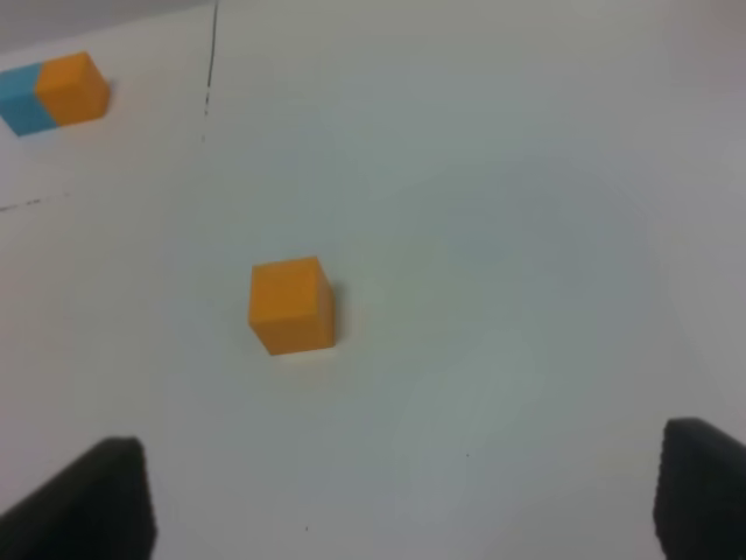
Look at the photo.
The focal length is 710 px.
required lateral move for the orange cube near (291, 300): left
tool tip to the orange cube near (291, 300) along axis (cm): 21.9
